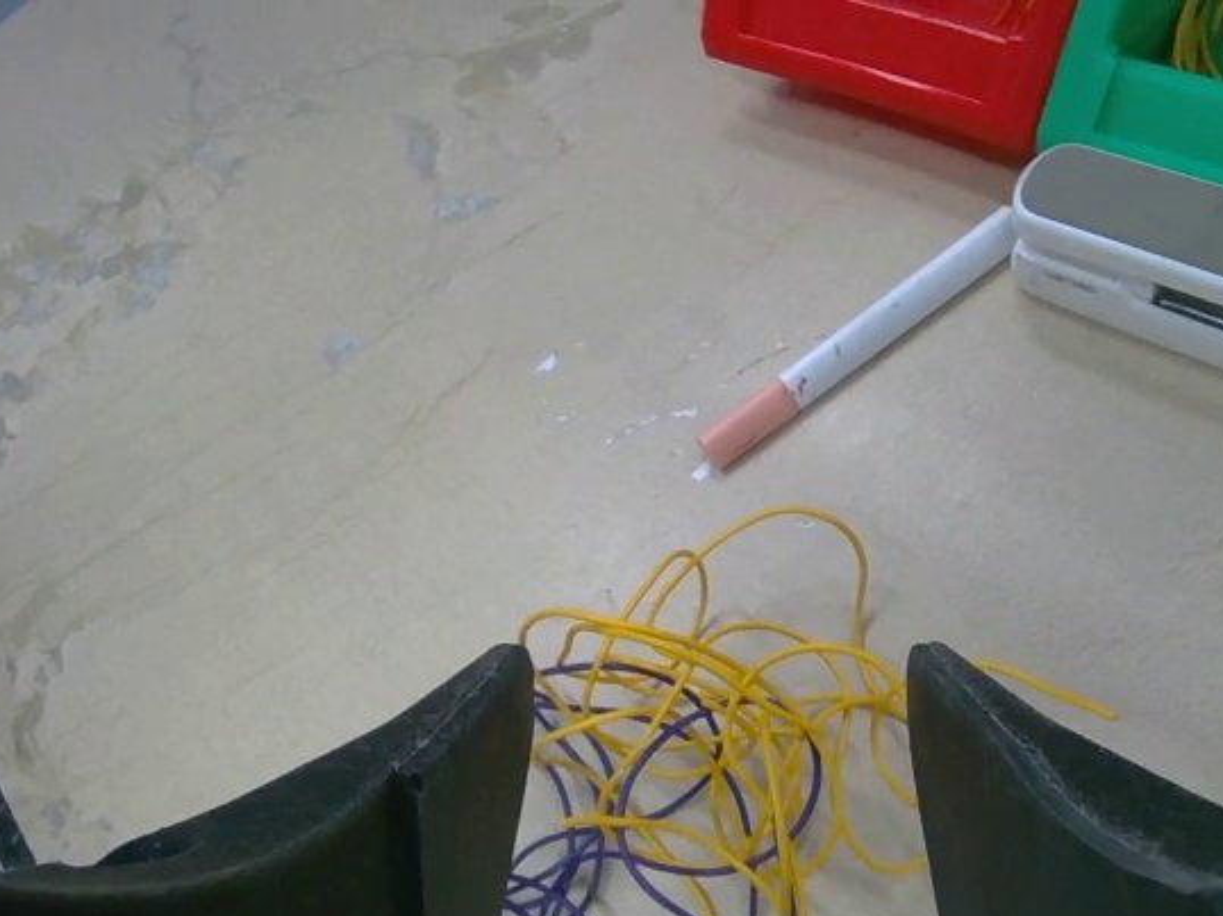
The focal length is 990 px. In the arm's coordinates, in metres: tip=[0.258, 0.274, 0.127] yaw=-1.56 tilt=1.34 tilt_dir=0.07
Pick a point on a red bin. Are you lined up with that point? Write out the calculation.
Red bin: pixel (946, 62)
Where the gripper would land if lowered vertically: (838, 809)
Error right in the image: about 0.049 m
Error up in the image: about 0.202 m
Image right, in the arm's axes = (cos(yaw), sin(yaw)) = (cos(-1.56), sin(-1.56)) = (0.011, -1.000)
Image up, in the arm's axes = (-sin(yaw), cos(yaw)) = (1.000, 0.011)
Move = error right * image right + error up * image up = 0.049 * (0.011, -1.000) + 0.202 * (1.000, 0.011) = (0.203, -0.047) m
New position = tip + move = (0.258, 0.274) + (0.203, -0.047) = (0.461, 0.227) m
Length of the move = sqrt(0.203^2 + (-0.047)^2) = 0.208 m
Lined up (within 0.02 m)? 0.208 >= 0.02, so no
